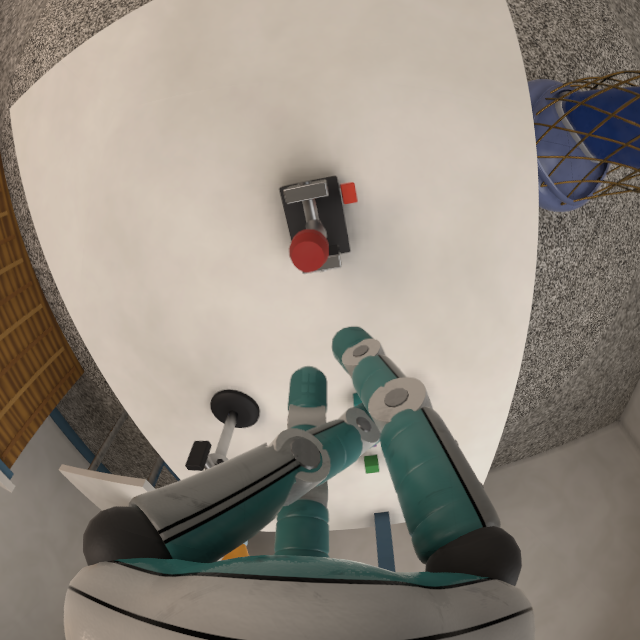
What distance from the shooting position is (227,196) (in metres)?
0.415

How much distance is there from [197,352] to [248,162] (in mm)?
357

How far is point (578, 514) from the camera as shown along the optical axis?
138.4cm

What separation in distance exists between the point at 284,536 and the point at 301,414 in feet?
0.174

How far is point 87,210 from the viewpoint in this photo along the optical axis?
41.5 centimetres

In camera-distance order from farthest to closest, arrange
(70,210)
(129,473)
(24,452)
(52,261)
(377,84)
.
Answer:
(129,473), (24,452), (52,261), (70,210), (377,84)

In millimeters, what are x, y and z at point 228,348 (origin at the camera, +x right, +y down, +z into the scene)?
(-169, 53, 547)

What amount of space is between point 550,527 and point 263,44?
2.827 m

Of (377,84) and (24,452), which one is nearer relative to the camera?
(377,84)

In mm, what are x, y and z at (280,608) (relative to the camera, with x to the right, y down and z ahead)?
(-4, 26, 19)

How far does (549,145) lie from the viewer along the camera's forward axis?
0.787m

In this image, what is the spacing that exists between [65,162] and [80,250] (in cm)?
17.5

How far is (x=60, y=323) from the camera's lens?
4.812 feet

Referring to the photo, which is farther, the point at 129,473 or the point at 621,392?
the point at 129,473

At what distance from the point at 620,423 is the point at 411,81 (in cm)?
345.5

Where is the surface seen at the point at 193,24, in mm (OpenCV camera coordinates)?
(-188, -439, 274)

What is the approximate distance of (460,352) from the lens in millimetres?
539

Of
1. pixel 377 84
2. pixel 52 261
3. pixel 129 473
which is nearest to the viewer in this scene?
pixel 377 84

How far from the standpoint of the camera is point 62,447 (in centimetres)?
186.4

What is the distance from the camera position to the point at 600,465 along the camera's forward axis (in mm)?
1617

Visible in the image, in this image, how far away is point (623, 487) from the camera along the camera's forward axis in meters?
1.337

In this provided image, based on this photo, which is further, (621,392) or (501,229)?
(621,392)

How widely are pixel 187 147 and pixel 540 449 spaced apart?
2939 mm
